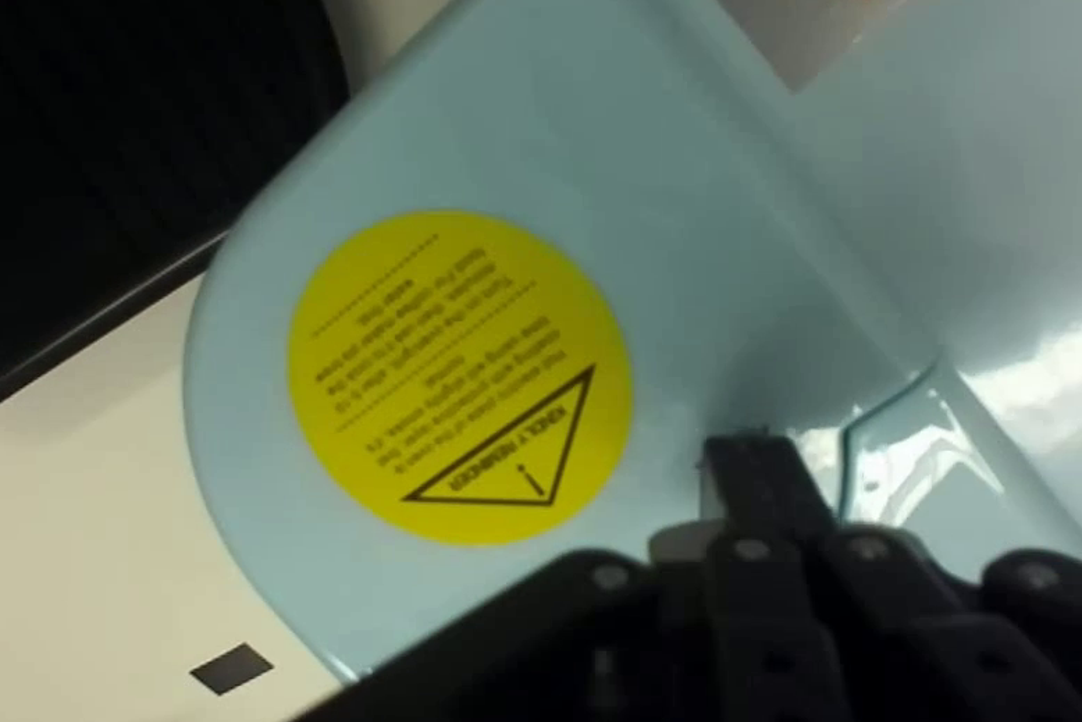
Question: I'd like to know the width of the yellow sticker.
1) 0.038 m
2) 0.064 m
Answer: 2)

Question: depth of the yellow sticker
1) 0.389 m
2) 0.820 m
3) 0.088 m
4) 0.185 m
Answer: 4)

